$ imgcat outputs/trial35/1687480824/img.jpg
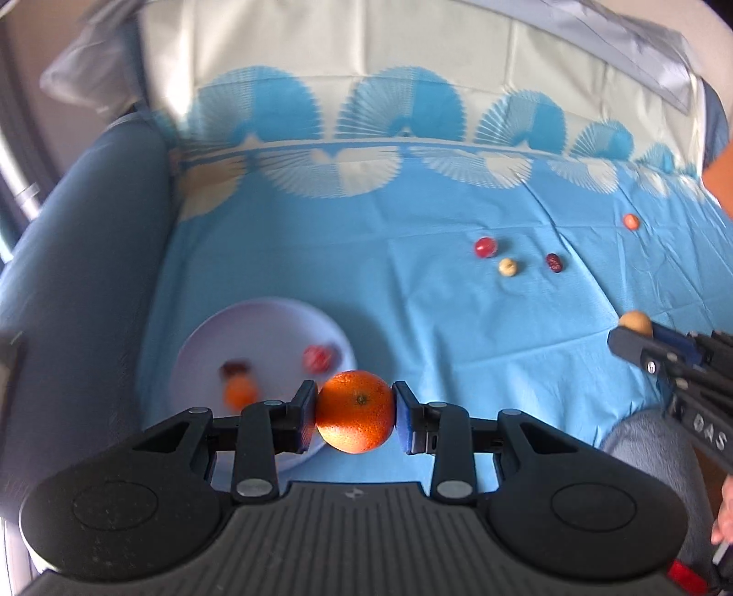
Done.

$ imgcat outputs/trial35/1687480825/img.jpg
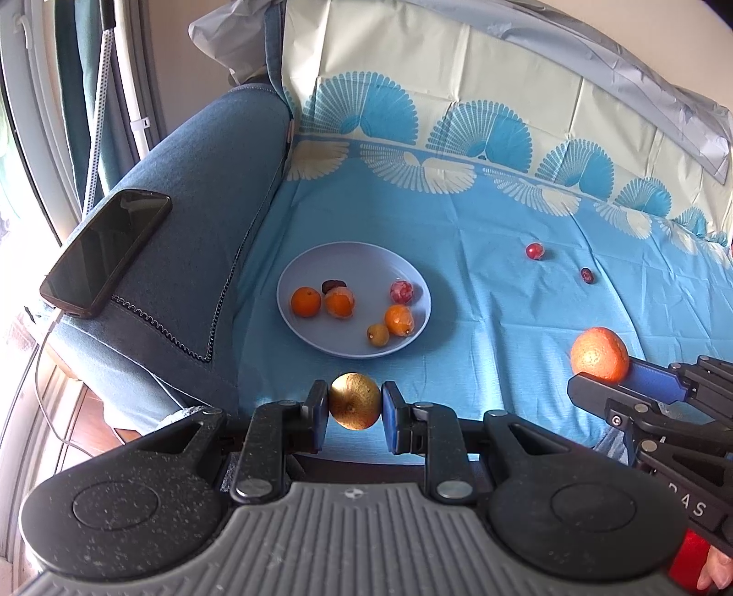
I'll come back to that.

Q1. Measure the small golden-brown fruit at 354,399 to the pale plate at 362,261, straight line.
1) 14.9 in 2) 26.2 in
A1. 1

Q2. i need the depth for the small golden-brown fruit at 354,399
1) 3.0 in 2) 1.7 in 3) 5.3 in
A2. 3

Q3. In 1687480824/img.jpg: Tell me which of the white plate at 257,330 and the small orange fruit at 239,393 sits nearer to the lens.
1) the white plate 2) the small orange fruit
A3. 2

